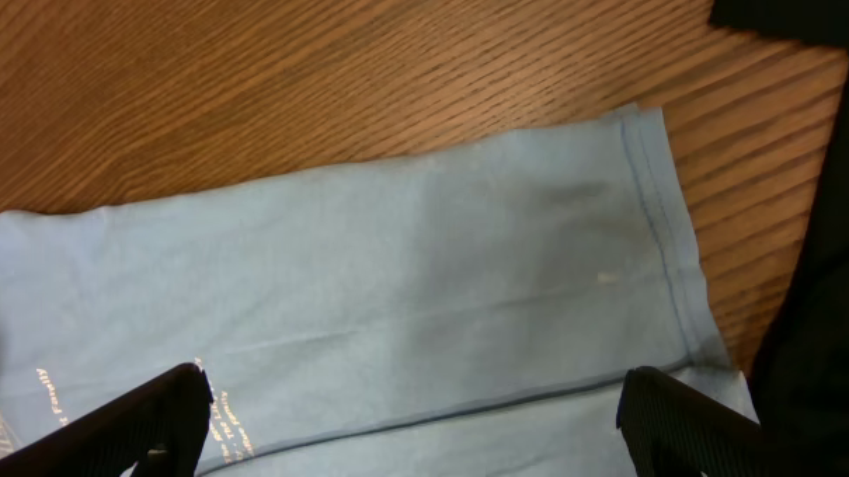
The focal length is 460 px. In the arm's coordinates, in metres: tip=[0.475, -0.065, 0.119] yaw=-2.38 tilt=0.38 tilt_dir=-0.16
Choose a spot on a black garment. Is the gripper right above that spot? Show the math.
Black garment: pixel (803, 6)
Going straight down, the gripper lands at: (478, 264)
Error right in the image: about 0.118 m
Error up in the image: about 0.105 m
Image right, in the arm's axes = (cos(yaw), sin(yaw)) = (cos(-2.38), sin(-2.38)) = (-0.724, -0.690)
Image up, in the arm's axes = (-sin(yaw), cos(yaw)) = (0.690, -0.724)
Move = error right * image right + error up * image up = 0.118 * (-0.724, -0.690) + 0.105 * (0.690, -0.724) = (-0.013, -0.157) m
New position = tip + move = (0.475, -0.065) + (-0.013, -0.157) = (0.462, -0.222) m
Distance to move = sqrt((-0.013)^2 + (-0.157)^2) = 0.158 m
Lined up (within 0.02 m)? 0.158 >= 0.02, so no
